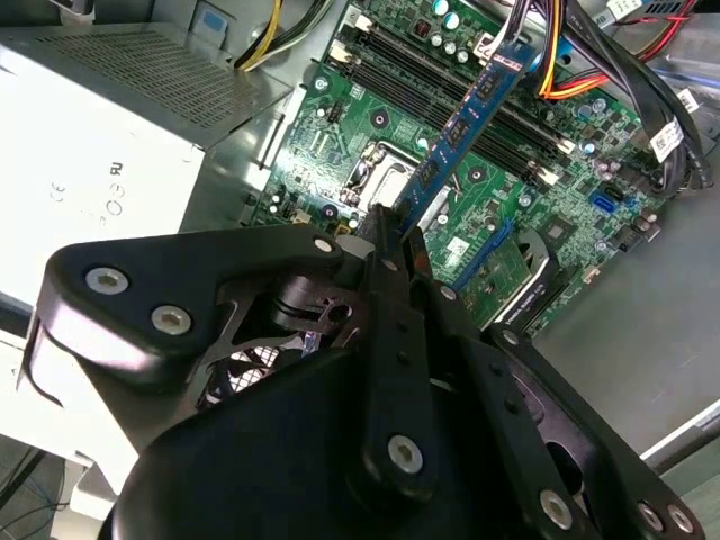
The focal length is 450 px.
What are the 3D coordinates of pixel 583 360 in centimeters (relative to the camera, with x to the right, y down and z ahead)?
(15.5, 6.5, 30.6)

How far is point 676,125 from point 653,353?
128 millimetres

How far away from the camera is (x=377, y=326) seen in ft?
0.302

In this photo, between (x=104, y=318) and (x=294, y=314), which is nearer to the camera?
(x=104, y=318)

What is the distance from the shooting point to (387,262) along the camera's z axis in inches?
5.18

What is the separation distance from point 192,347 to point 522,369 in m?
0.082

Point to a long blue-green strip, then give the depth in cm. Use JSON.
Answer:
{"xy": [473, 107], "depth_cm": 14.8}

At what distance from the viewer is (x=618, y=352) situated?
281mm

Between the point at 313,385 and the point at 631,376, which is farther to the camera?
the point at 631,376

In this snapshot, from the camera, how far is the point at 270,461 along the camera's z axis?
0.206 ft

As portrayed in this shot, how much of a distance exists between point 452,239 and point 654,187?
0.127 metres

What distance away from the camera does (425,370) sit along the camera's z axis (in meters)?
0.087

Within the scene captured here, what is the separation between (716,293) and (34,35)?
1.114 ft

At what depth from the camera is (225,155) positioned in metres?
0.197

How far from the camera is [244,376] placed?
26.0 cm

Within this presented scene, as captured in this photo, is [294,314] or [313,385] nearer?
[313,385]

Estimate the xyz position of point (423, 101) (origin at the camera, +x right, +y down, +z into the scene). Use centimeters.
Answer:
(4.0, -10.2, 27.6)

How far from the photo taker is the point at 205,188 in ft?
0.628
